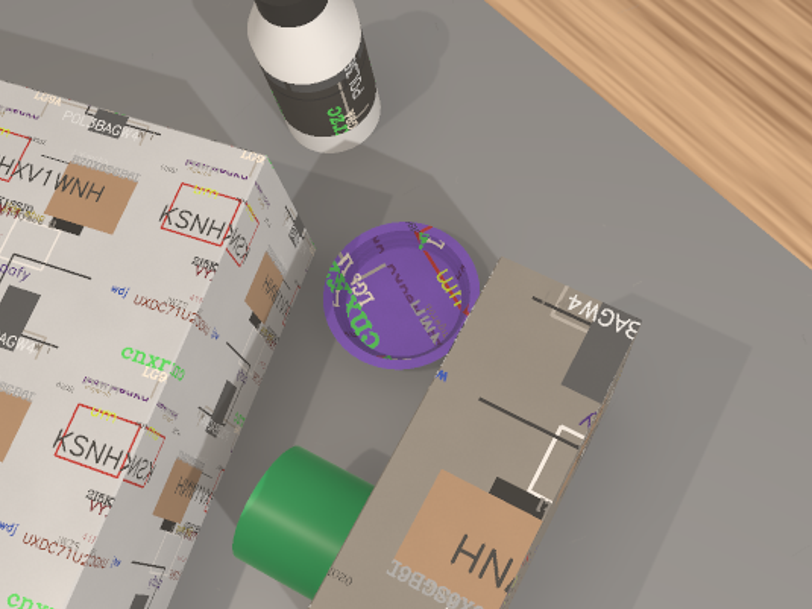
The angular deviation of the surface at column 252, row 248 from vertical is 0°.
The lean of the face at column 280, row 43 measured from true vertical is 29°.
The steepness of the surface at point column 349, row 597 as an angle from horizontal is 0°.
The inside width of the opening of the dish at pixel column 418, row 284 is 0.061 m.
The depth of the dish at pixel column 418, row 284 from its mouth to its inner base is 0.009 m.
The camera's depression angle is 68°.
